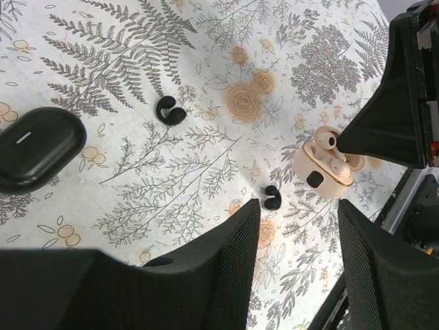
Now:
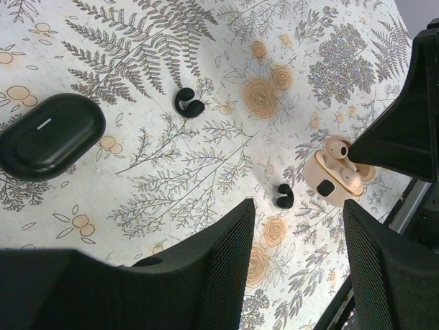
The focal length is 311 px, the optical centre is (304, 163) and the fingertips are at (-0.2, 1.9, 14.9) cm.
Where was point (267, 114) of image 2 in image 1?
[251, 118]
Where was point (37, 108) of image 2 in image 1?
[17, 123]
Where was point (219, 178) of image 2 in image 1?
[204, 183]
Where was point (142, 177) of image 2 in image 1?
[126, 185]
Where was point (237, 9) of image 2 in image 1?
[216, 17]
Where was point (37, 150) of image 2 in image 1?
[17, 163]
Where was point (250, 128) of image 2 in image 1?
[234, 132]
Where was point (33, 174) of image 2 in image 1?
[15, 187]
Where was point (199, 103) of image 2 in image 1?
[181, 110]
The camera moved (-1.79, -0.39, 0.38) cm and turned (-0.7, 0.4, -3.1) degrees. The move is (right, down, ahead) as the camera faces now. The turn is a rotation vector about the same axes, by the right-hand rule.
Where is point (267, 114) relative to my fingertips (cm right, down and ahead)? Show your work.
Same point in image 1: (251, 118)
Lens distortion: small
With the camera's turn undone = (251, 118) rotated by (0.7, -0.4, 3.1) degrees = (251, 111)
Disparity in x = 251 - 267 = -16 px
Pixels from centre = 251 - 304 = -53 px
Depth = (focal length * move right - pixels from centre * move ahead) / disparity = (311 * (-1.79) - (-53) * 0.38) / (-16) = (-556.69 - (-20.14)) / (-16) = -536.55 / (-16) = 33.5 cm
Right of the camera = (x - centre x) * depth / focal length = (267 - 304) * 33.5 / 311 = -4.0 cm
Down from the camera = (y - centre y) * depth / focal length = (114 - 163) * 33.5 / 311 = -5.3 cm
From the fingertips = (right, down, depth) - fingertips = (-4.0, -5.3, 33.5) - (-0.2, 1.9, 14.9) = (-3.8, -7.2, 18.6) cm
Is that point where the fingertips would close? no
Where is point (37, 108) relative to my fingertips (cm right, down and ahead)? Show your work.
Same point in image 1: (17, 123)
Lens distortion: small
With the camera's turn undone = (17, 123) rotated by (0.7, -0.4, 3.1) degrees = (15, 103)
Disparity in x = 15 - 37 = -22 px
Pixels from centre = 15 - 304 = -289 px
Depth = (focal length * move right - pixels from centre * move ahead) / disparity = (311 * (-1.79) - (-289) * 0.38) / (-22) = (-556.69 - (-109.82)) / (-22) = -446.87 / (-22) = 20.3 cm
Right of the camera ≈ -17.7 cm
Down from the camera ≈ -3.7 cm
From the fingertips = (right, down, depth) - fingertips = (-17.7, -3.7, 20.3) - (-0.2, 1.9, 14.9) = (-17.5, -5.6, 5.4) cm
Is that point where the fingertips would close? no
